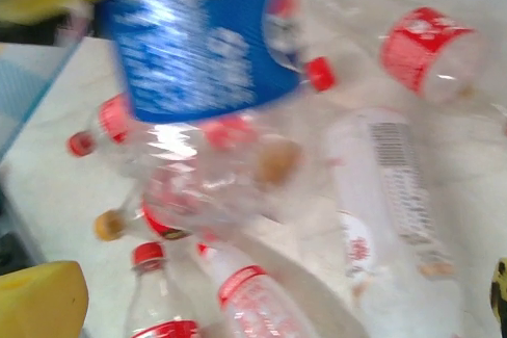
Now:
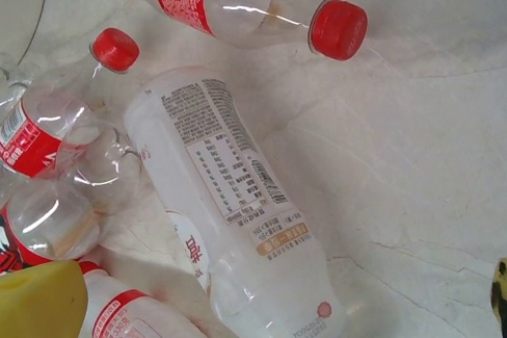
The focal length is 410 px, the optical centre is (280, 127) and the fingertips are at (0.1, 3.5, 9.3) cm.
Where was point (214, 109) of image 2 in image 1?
[405, 148]
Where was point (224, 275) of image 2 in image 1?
[385, 278]
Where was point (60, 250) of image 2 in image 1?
[218, 211]
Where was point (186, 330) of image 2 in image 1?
[302, 315]
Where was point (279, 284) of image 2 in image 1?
[429, 303]
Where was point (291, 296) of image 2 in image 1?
[434, 317]
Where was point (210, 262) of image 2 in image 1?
[375, 263]
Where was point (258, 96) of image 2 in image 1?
[429, 152]
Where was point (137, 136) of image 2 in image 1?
[336, 146]
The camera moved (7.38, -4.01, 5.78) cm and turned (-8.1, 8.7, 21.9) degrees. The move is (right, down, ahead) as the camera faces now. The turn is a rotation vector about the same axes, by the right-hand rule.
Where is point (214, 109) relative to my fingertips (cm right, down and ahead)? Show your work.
In image 1: (405, 148)
Lens distortion: small
Corrected for the turn = (405, 148) rotated by (8.1, -8.7, -21.9) degrees = (330, 56)
Parallax in x = 330 - 214 = 116 px
Pixels from centre = 330 - 280 = 50 px
Depth = (focal length · move right - pixels from centre · move ahead) / parallax = (410 · 7.38 - 50 · 5.78) / 116 = (3025.8 - 289) / 116 = 2736.8 / 116 = 23.6 cm
Right of the camera = (x - centre x) · depth / focal length = (214 - 280) · 23.6 / 410 = -3.8 cm
Down from the camera = (y - centre y) · depth / focal length = (109 - 127) · 23.6 / 410 = -1.0 cm
Offset = (right, down, depth) - fingertips = (-3.8, -1.0, 23.6) - (0.1, 3.5, 9.3) = (-3.9, -4.5, 14.3) cm
Between the fingers? no
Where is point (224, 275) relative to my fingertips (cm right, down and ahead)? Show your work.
In image 1: (385, 278)
Lens distortion: small
Corrected for the turn = (385, 278) rotated by (8.1, -8.7, -21.9) degrees = (354, 178)
Parallax in x = 354 - 224 = 130 px
Pixels from centre = 354 - 280 = 74 px
Depth = (focal length · move right - pixels from centre · move ahead) / parallax = (410 · 7.38 - 74 · 5.78) / 130 = (3025.8 - 427.72) / 130 = 2598.08 / 130 = 20.0 cm
Right of the camera = (x - centre x) · depth / focal length = (224 - 280) · 20.0 / 410 = -2.7 cm
Down from the camera = (y - centre y) · depth / focal length = (275 - 127) · 20.0 / 410 = 7.2 cm
Offset = (right, down, depth) - fingertips = (-2.7, 7.2, 20.0) - (0.1, 3.5, 9.3) = (-2.8, 3.7, 10.7) cm
Between the fingers? no
